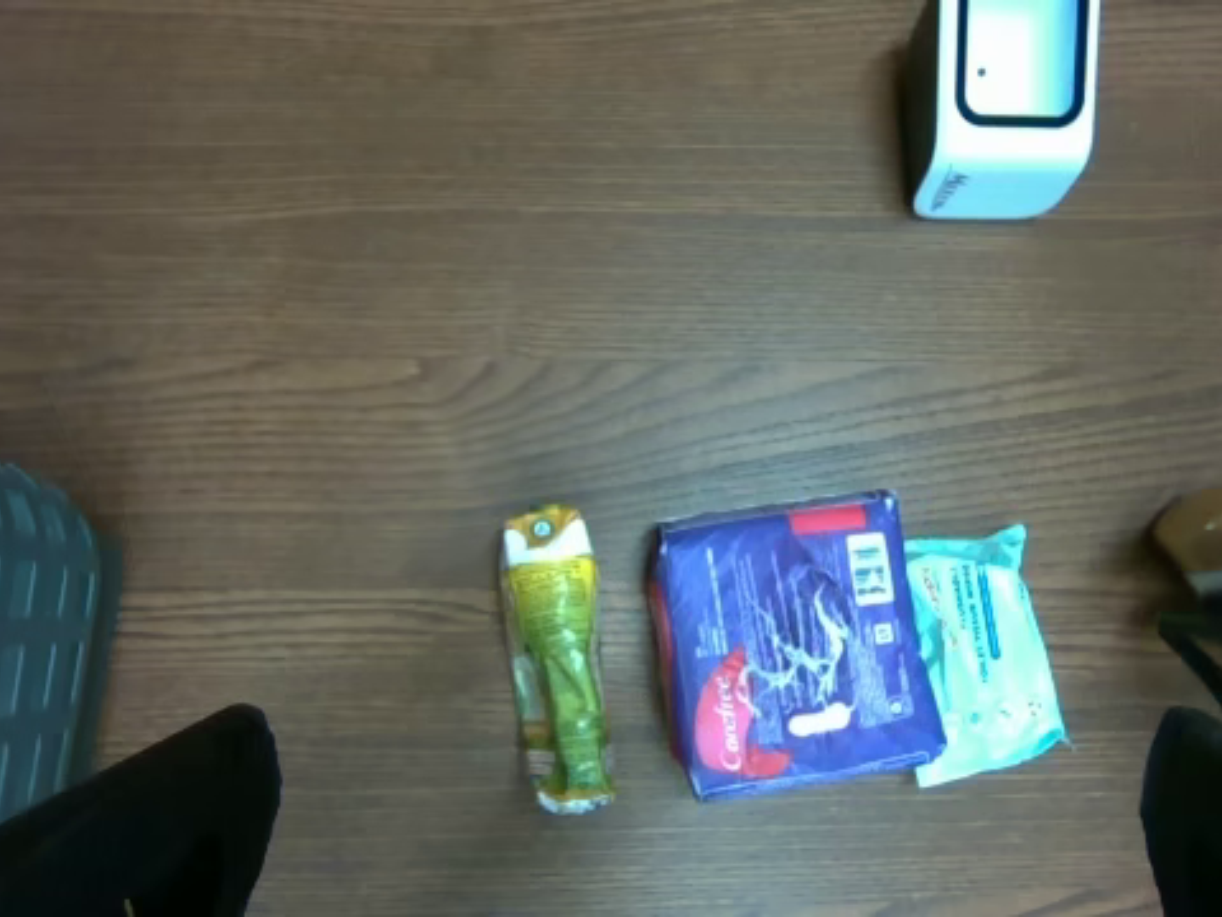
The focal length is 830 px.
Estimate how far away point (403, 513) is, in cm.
43.1
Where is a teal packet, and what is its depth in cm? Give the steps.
Position in the image: (983, 650)
Edge pixels: (961, 541), (993, 768)
Size in pixels = √((993 − 961)² + (768 − 541)²) = 229 px
True size ≈ 11.4 cm
Depth = focal length × true size / size in pixels = 830 × 11.4 / 229 = 41.3 cm
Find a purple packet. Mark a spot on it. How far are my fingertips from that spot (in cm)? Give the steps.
Where the fingertips would meet: at (689, 753), depth ≈ 9.5 cm
Purple packet: at (790, 666), depth ≈ 37.7 cm
Ahead = object depth − fingertip depth = 37.7 − 9.5 = 28.2 cm
Right of the fingertips ≈ 4.3 cm
Down from the fingertips ≈ 6.0 cm
Straight-line distance = √(ahead² + right² + down²) = √(28.2² + 4.3² + 6.0²) = 29.2 cm
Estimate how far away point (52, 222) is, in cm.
44.2
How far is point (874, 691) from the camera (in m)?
0.381
